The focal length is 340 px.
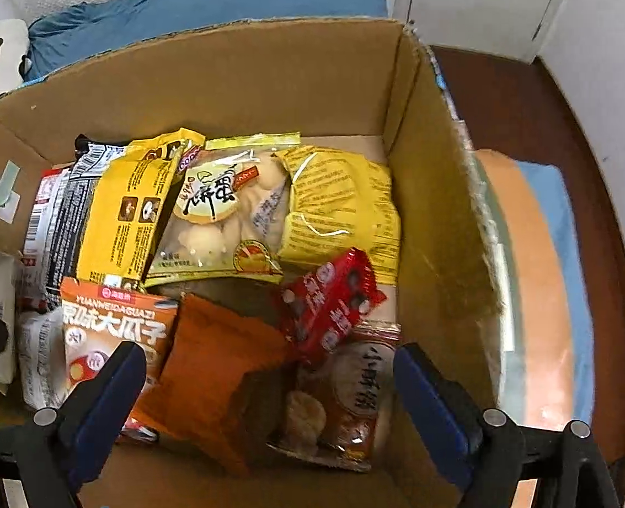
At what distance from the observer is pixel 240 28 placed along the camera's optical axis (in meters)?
0.156

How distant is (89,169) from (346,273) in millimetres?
202

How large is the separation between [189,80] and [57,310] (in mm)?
176

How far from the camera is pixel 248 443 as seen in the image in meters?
0.164

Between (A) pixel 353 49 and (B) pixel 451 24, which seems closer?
(A) pixel 353 49

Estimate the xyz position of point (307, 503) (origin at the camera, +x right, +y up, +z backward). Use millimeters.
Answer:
(1, -118, -129)

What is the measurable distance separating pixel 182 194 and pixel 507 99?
5.969ft

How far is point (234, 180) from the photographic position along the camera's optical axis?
0.192 m

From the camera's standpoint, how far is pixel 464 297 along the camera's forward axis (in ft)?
0.425

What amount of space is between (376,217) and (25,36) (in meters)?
1.412

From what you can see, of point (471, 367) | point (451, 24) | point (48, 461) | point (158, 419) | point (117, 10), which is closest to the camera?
point (48, 461)

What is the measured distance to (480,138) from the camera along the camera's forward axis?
131.3 centimetres

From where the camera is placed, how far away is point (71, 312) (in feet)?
0.541

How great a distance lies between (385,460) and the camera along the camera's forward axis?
173 millimetres

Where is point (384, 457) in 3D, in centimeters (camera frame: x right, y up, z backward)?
(4.6, -12.0, -17.4)

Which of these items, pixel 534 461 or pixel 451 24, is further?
pixel 451 24

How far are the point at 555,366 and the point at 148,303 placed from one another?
10.51 inches

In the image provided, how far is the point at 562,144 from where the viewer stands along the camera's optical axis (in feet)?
4.428

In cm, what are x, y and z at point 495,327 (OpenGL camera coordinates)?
(6.6, -2.6, -10.7)

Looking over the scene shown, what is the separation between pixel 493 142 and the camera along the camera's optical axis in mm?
1311

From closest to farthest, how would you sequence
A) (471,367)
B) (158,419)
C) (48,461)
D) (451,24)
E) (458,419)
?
(48,461) → (458,419) → (471,367) → (158,419) → (451,24)

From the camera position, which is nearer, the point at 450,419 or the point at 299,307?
the point at 450,419
